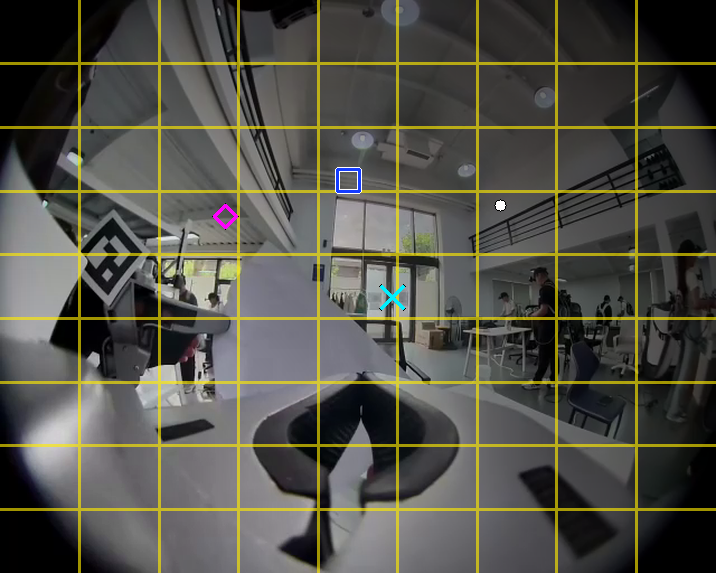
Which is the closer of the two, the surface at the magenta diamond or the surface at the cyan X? The surface at the magenta diamond.
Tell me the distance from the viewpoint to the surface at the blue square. 5.10 m.
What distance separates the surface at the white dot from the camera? 4.67 m.
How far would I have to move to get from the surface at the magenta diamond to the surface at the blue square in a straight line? 3.95 m.
